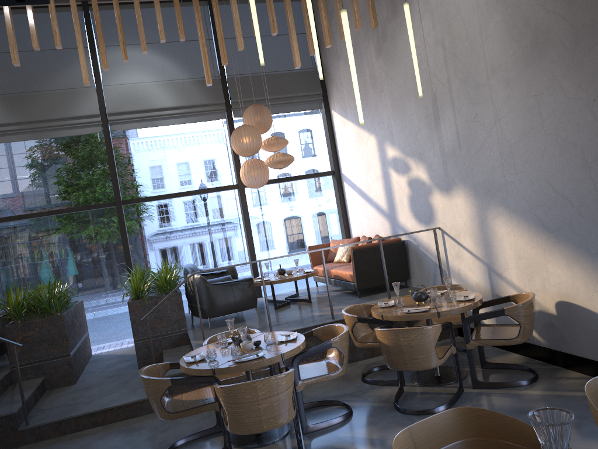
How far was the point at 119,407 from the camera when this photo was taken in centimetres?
543

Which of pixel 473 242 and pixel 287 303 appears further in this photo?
pixel 287 303

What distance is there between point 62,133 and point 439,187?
5984 mm

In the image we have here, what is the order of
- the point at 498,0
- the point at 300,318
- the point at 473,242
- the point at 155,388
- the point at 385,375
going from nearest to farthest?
the point at 155,388
the point at 498,0
the point at 385,375
the point at 473,242
the point at 300,318

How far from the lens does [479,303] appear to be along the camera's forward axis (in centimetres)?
488

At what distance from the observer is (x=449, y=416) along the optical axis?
1.78 m

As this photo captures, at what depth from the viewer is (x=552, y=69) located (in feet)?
14.6

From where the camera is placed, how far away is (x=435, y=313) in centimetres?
467

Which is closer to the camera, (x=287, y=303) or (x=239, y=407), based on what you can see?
(x=239, y=407)

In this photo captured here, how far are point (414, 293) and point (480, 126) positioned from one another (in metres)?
1.90

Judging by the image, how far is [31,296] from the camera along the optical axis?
6639 mm

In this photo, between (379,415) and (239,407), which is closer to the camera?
(239,407)

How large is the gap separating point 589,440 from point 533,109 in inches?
110

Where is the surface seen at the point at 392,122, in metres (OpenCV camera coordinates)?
(1.33, -1.44, 7.34)

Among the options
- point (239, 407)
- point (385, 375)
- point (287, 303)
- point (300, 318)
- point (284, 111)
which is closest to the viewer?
point (239, 407)

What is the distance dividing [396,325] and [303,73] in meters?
5.22

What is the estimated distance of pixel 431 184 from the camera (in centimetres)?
661

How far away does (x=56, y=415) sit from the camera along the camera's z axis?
5.38 m

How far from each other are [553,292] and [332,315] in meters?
2.42

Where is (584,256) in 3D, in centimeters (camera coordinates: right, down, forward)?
(244, 28, 443)

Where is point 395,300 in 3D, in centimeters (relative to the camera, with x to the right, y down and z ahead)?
(104, 81, 558)

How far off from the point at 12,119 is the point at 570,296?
8074 millimetres

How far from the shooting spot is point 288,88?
30.7 feet
